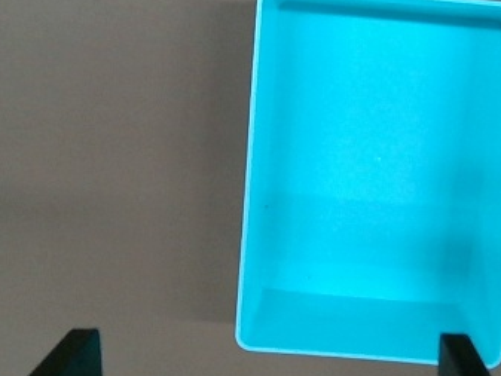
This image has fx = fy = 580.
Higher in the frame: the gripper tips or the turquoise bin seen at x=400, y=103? the turquoise bin seen at x=400, y=103
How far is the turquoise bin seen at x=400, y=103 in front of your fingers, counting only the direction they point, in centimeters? 41.3
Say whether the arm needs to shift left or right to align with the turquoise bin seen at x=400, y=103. right
